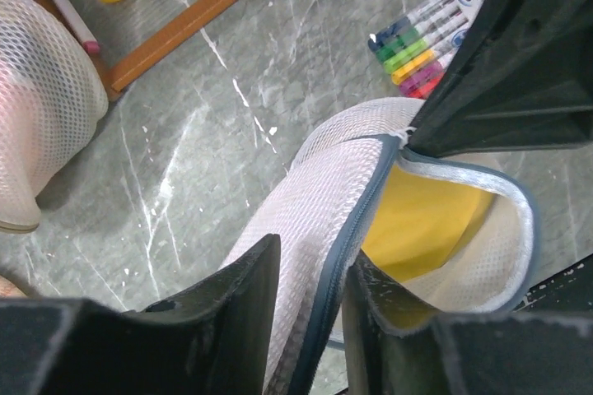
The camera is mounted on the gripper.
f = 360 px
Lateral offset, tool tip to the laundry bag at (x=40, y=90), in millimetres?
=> 201 millimetres left, approximately.
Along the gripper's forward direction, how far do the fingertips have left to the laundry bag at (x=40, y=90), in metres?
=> 0.14 metres in the pointing direction.
